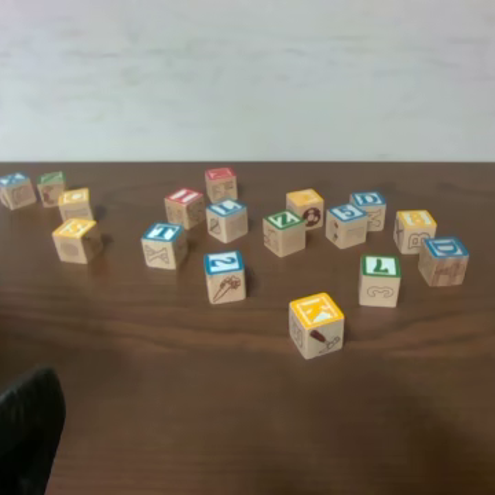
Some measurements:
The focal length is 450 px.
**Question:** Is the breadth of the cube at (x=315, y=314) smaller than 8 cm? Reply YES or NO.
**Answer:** YES

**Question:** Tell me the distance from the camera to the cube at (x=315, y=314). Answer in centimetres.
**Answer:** Roughly 31.0 cm from the viewpoint.

